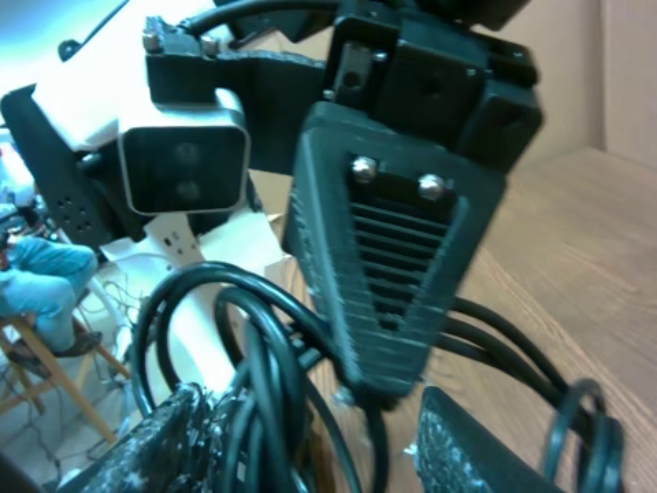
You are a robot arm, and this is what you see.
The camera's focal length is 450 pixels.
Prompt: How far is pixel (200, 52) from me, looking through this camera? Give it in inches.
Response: 5.5

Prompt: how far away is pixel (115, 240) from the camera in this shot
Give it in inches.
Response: 14.3

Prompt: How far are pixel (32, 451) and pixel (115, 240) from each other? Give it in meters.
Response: 2.042

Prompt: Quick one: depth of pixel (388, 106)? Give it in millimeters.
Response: 137

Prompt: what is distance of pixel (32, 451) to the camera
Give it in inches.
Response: 73.0

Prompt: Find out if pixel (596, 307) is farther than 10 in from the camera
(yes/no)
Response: Yes

